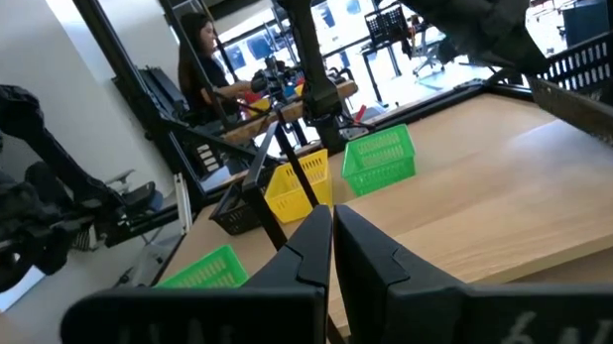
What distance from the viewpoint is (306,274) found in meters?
0.06

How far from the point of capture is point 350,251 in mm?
82

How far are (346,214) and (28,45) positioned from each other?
383.4 centimetres

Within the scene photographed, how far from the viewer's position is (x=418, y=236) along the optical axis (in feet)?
1.27

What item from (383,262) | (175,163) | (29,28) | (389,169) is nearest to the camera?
(383,262)

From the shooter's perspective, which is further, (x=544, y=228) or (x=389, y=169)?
(x=389, y=169)

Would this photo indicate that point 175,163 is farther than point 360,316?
Yes

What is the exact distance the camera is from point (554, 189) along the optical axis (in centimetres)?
35.6

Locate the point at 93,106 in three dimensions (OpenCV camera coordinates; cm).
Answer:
(-201.3, -62.0, 302.9)

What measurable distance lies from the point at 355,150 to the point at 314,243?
0.65 meters

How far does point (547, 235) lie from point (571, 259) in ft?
0.09

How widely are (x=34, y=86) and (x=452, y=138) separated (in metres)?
3.62

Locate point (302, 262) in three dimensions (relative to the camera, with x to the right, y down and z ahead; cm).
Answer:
(-0.1, 1.9, 6.6)

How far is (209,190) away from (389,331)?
98.3cm

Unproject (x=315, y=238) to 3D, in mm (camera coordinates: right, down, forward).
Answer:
(2, 16, 78)

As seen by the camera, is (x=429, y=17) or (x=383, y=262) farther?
(x=429, y=17)

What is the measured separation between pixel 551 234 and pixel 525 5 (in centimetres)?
23.0

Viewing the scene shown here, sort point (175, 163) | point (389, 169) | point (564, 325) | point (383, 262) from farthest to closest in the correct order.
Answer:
point (175, 163), point (389, 169), point (383, 262), point (564, 325)

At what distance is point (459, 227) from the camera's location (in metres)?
0.37

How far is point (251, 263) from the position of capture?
1.859 ft

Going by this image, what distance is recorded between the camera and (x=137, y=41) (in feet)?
10.01

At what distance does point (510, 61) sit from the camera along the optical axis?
1.174 ft

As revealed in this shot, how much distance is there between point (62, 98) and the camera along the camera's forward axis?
2.97 meters
